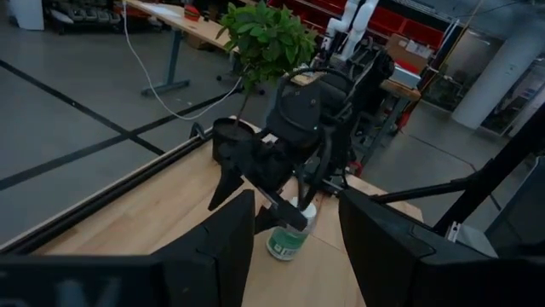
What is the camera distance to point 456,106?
15.385ft

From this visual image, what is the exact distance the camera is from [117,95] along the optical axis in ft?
7.94

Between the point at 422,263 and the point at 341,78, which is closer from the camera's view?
the point at 422,263

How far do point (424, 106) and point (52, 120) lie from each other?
5.39 meters

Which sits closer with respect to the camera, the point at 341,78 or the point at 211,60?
the point at 341,78

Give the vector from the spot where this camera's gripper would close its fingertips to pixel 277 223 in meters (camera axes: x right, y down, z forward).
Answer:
(-0.006, 0.073, 0.270)

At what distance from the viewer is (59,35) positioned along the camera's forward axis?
3.02 meters

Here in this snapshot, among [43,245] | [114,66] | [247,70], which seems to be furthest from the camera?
[114,66]

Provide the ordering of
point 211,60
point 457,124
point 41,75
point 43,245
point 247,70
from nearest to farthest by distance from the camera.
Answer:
point 43,245, point 247,70, point 41,75, point 211,60, point 457,124

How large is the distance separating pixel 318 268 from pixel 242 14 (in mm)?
538

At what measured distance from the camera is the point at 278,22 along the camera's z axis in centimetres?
56.9

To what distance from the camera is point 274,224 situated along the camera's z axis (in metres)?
0.39

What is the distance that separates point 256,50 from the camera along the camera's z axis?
57.6cm

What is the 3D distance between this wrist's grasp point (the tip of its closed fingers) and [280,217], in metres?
0.26

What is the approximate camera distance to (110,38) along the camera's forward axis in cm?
342.4

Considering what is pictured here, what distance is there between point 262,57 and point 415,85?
199.7 centimetres

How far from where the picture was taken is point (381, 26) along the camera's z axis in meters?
3.42

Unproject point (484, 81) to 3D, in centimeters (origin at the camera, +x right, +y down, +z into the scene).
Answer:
(333.9, -118.8, 434.3)

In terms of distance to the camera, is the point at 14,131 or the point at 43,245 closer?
the point at 43,245

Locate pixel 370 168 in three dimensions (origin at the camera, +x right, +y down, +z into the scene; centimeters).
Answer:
(95.4, 12.2, 272.8)

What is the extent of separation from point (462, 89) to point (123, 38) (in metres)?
5.24

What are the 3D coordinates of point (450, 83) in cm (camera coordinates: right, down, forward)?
(296.6, -122.5, 459.2)

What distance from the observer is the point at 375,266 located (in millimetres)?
77

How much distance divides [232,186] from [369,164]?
8.389 feet

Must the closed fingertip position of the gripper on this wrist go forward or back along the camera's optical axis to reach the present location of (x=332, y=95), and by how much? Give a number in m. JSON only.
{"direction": "forward", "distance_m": 0.301}

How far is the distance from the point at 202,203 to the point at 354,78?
41.3 centimetres

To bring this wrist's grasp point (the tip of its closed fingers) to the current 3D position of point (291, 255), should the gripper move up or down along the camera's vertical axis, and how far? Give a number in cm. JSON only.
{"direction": "down", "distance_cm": 16.2}
